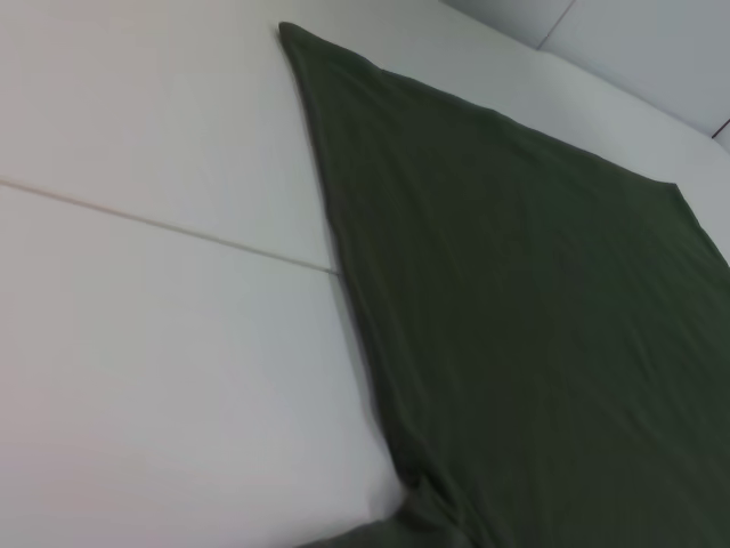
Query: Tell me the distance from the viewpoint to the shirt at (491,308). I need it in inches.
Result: 17.7
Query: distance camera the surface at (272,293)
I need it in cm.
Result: 36.1
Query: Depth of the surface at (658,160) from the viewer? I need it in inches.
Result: 35.2
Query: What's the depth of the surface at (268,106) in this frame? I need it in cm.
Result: 48.7
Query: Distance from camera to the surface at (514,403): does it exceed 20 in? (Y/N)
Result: N
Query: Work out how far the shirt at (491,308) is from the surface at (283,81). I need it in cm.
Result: 23.1
